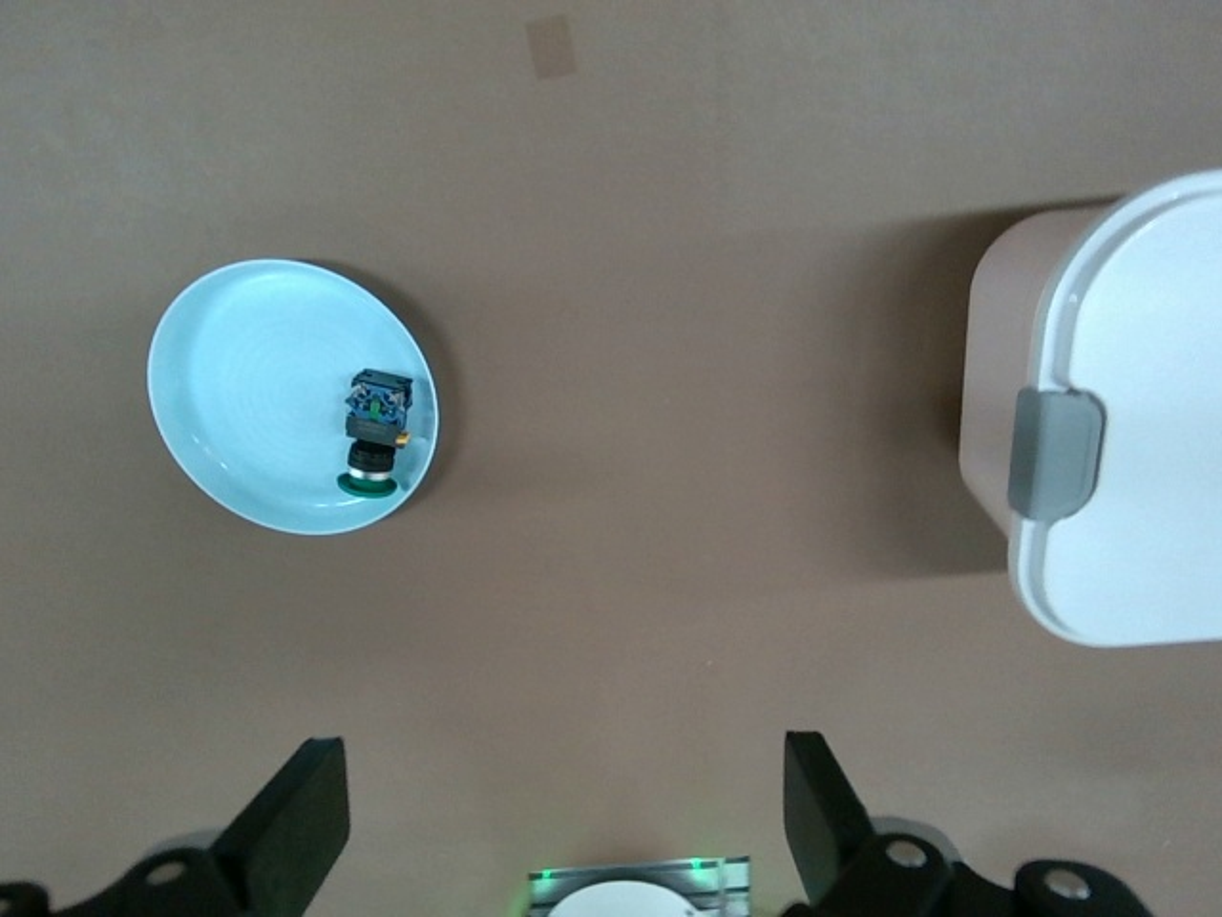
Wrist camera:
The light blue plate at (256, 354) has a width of 185 millimetres.
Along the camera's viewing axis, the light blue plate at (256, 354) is 479 millimetres out.
